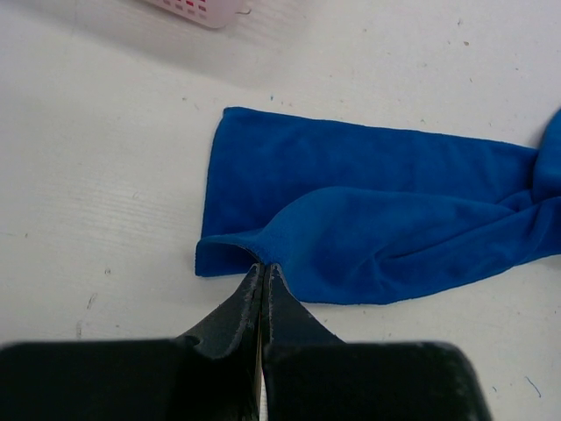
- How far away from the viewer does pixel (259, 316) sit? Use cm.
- 9.3 centimetres, roughly.
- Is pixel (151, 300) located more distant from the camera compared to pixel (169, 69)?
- no
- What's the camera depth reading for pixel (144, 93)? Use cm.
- The depth is 28.5 centimetres.
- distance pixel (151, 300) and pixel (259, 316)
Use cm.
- My estimate is 19.1 centimetres.
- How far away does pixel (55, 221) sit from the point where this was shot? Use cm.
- About 25.0 centimetres from the camera.
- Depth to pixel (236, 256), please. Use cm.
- The camera is 25.6 centimetres from pixel (236, 256).
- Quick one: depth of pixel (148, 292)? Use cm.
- Approximately 25.6 centimetres.
